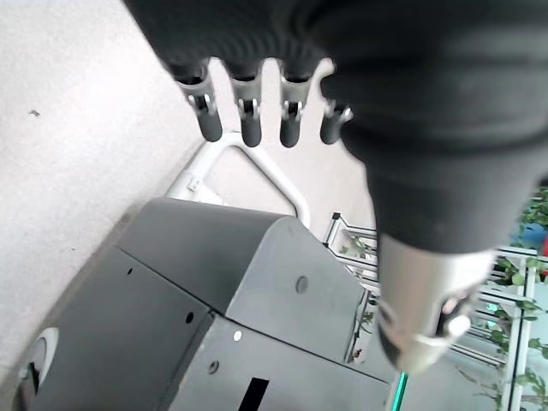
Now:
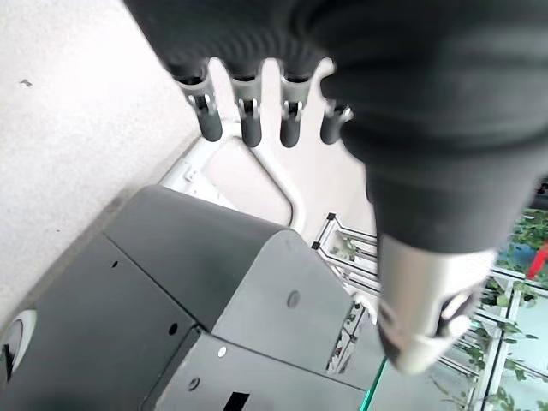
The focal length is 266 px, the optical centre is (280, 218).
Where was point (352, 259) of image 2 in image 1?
[362, 257]
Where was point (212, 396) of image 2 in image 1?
[232, 380]
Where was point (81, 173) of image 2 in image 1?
[91, 193]
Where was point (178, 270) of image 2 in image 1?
[189, 266]
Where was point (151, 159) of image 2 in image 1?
[156, 174]
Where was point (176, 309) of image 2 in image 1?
[191, 300]
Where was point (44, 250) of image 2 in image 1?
[62, 269]
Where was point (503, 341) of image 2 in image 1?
[524, 319]
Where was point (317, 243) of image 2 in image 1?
[325, 244]
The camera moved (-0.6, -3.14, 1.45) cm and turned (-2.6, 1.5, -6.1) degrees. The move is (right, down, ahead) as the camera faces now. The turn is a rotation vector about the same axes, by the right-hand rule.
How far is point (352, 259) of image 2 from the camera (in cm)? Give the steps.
In image 1: (362, 257)
Lens distortion: small
With the camera's turn undone = (362, 257) rotated by (2.6, -1.5, 6.1) degrees = (350, 253)
Shift in y = 253 - 259 = -6 px, too small to triangulate
Estimated depth ≈ 142.9 cm
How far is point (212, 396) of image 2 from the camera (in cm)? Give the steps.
In image 1: (232, 380)
Lens distortion: small
With the camera's turn undone = (232, 380) rotated by (2.6, -1.5, 6.1) degrees = (210, 359)
Shift in y = 359 - 396 = -37 px
Pixels from centre = 359 - 218 = 141 px
Depth = (focal length · move down - pixels from centre · move ahead) / shift = (266 · (-3.14) - 141 · 1.45) / (-37) = (-835.24 - 204.45) / (-37) = -1039.69 / (-37) = 28.1 cm
